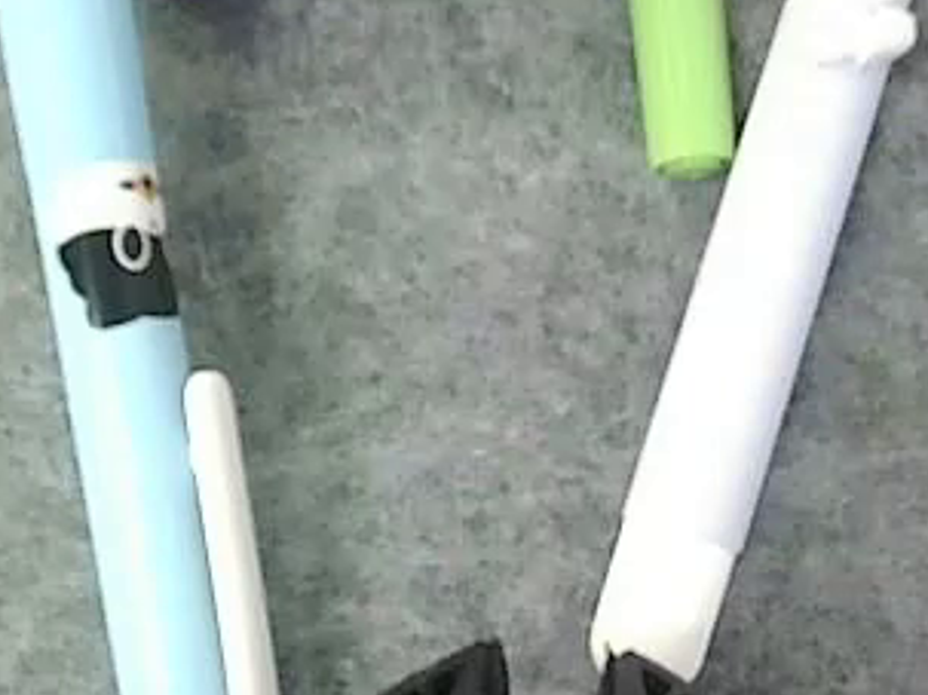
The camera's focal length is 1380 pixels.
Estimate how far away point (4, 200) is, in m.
0.134
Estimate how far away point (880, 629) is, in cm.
14.1
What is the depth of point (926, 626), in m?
0.141
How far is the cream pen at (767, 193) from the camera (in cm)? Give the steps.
Real span ≈ 1.2 cm
Edge pixels: (726, 180), (843, 218)
Apparent span = sqrt((843 - 726)^2 + (218 - 180)^2) = 123 px
Depth = focal length * real span / apparent span = 1380 * 1.2 / 123 = 13.5 cm
